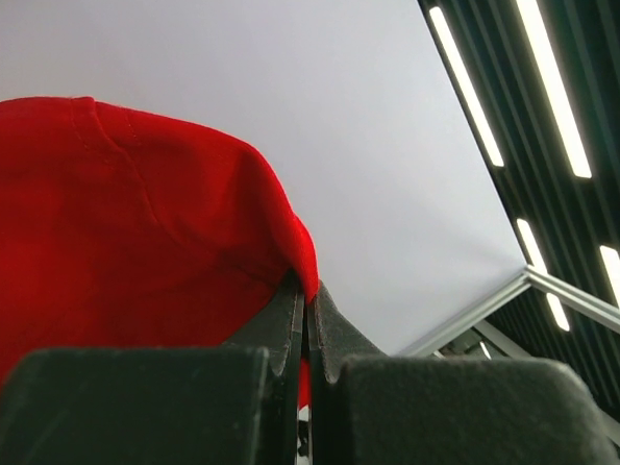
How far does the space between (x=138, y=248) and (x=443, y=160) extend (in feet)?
2.659

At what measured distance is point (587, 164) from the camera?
2542 millimetres

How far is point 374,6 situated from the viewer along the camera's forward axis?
2.468ft

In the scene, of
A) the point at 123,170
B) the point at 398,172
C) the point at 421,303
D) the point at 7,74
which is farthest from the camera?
the point at 421,303

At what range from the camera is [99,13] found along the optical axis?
0.647 metres

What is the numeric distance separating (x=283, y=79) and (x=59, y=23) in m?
0.371

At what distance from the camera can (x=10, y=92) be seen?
0.649m

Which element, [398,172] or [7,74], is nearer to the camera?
[7,74]

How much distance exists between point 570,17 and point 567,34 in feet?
0.326

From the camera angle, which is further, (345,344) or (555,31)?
(555,31)

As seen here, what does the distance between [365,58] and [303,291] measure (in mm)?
747

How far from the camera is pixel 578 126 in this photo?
2.449m

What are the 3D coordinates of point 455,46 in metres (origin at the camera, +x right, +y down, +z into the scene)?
(1.153, -1.470, 3.189)

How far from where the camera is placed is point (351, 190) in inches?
33.09

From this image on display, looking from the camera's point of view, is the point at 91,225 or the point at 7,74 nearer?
the point at 91,225

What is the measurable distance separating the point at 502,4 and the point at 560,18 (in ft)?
1.420

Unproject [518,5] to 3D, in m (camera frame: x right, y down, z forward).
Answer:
(1.236, -1.344, 2.384)

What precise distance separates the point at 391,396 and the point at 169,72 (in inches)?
30.17

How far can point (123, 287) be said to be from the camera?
0.541ft

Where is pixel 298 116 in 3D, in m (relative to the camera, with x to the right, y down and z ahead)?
(-0.022, -0.220, 0.771)

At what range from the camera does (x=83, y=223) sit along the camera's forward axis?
161 millimetres

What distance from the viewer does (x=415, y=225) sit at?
0.900 meters

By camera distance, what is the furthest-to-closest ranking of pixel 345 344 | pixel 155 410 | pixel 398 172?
pixel 398 172
pixel 345 344
pixel 155 410
